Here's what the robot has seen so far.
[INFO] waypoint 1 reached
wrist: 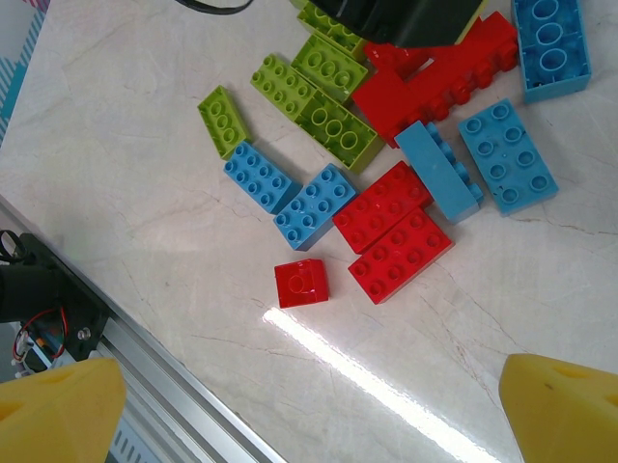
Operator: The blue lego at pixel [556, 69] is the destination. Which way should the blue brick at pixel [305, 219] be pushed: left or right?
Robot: right
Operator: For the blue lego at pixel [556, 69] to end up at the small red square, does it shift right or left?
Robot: left
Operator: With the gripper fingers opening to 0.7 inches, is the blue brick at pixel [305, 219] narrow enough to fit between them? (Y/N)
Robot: N
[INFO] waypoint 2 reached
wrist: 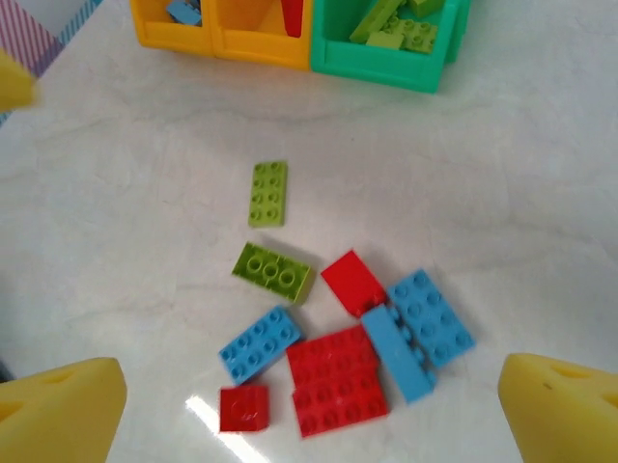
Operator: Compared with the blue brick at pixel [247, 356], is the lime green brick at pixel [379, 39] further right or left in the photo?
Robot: right
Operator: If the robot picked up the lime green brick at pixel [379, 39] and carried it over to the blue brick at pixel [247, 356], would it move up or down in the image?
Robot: down
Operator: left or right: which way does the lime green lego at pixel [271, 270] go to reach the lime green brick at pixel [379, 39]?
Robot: right
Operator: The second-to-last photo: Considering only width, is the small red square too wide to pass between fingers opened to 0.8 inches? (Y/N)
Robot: Y
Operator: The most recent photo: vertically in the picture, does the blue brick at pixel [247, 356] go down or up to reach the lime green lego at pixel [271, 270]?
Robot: up
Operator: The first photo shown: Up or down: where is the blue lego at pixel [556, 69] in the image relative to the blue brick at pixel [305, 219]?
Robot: up
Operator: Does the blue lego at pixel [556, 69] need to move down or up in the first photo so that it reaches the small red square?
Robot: down
